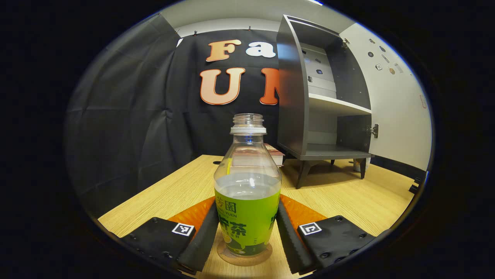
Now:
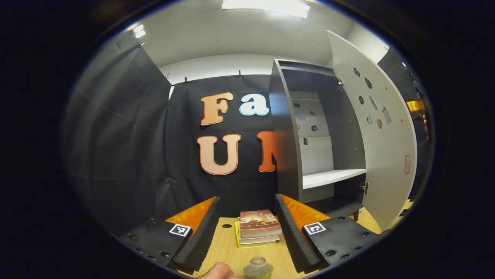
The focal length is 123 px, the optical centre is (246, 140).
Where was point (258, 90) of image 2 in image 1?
[266, 40]
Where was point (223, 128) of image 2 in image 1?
[228, 64]
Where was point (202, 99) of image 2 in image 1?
[209, 44]
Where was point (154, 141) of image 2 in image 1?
[157, 76]
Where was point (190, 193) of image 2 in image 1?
[184, 127]
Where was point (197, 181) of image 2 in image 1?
[194, 113]
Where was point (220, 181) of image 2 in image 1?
[218, 112]
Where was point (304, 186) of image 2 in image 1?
[308, 94]
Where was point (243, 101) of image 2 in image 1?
[250, 46]
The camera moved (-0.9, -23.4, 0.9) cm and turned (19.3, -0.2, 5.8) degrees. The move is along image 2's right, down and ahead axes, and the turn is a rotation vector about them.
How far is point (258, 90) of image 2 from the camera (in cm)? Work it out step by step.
Same point in image 1: (266, 40)
Lens distortion: too large to triangulate
Depth ≈ 99.3 cm
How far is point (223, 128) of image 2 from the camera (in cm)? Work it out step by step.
Same point in image 1: (228, 64)
Lens distortion: too large to triangulate
Depth ≈ 87.9 cm
